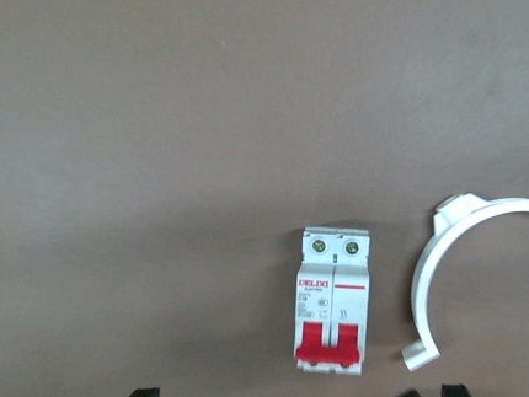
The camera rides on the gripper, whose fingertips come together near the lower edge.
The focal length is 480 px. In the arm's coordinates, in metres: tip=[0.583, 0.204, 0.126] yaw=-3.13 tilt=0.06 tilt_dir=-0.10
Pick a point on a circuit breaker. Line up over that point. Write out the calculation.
Circuit breaker: at (334, 282)
Where the gripper would land: (317, 328)
Error right in the picture ≈ 0.008 m
Error up in the picture ≈ 0.023 m
Picture right, in the arm's axes = (cos(yaw), sin(yaw)) = (cos(-3.13), sin(-3.13)) = (-1.000, -0.012)
Picture up, in the arm's axes = (-sin(yaw), cos(yaw)) = (0.012, -1.000)
Move = error right × picture right + error up × picture up = 0.008 × (-1.000, -0.012) + 0.023 × (0.012, -1.000) = (-0.008, -0.023) m
Goal = tip + move = (0.583, 0.204) + (-0.008, -0.023) = (0.575, 0.181) m
Length of the move = √((-0.008)² + (-0.023)²) = 0.024 m
Lined up to begin with (within 0.02 m)? 0.024 ≥ 0.02, so no
